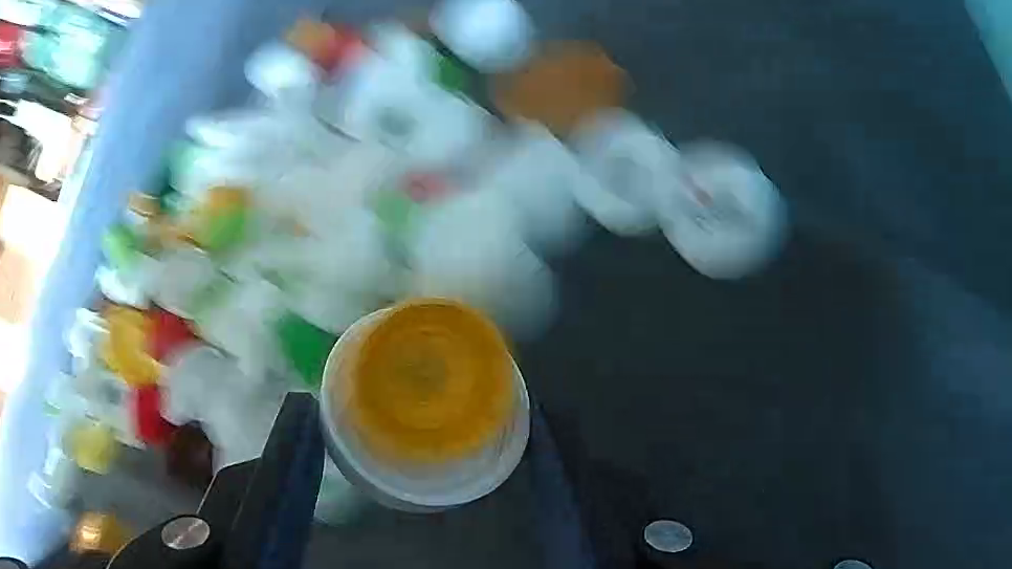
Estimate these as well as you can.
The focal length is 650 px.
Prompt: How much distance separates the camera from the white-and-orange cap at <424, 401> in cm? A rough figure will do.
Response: 11

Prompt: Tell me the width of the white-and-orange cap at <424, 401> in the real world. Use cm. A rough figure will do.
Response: 4

